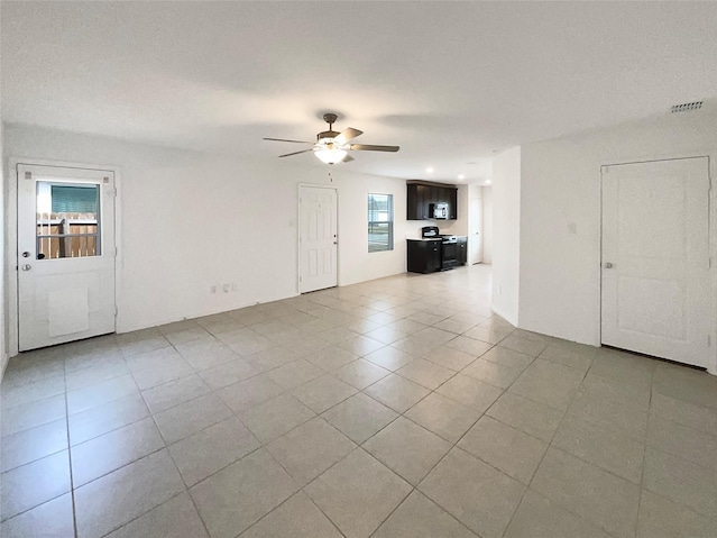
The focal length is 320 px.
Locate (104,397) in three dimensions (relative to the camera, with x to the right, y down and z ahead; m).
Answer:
(-2.16, 1.09, 2.73)

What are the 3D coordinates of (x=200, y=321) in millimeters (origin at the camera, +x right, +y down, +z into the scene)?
(-2336, 777, 4727)

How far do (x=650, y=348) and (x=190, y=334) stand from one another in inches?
213

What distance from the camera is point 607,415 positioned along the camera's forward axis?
2.42 metres

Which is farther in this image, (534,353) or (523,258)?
(523,258)

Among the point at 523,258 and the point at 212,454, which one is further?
the point at 523,258

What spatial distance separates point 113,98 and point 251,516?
3.30m

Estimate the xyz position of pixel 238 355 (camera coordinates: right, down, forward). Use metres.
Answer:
(-1.33, 0.95, 3.54)

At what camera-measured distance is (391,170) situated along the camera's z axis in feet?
21.7

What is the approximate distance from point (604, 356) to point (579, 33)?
3.17 m

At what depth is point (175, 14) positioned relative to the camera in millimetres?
1650

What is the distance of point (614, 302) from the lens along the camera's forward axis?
143 inches

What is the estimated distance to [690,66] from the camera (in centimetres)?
212

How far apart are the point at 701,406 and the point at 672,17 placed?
2768 millimetres

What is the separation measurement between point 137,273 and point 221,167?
197cm

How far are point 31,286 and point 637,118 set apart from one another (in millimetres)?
6687

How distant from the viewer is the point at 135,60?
6.88 ft

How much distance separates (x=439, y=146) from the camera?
14.7 ft

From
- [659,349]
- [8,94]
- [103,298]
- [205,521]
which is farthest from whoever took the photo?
[103,298]

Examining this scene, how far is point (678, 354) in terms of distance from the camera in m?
3.27

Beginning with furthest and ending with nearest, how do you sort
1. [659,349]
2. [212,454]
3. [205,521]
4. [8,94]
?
[659,349] → [8,94] → [212,454] → [205,521]

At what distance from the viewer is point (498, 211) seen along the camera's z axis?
197 inches

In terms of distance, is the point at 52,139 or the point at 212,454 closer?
the point at 212,454
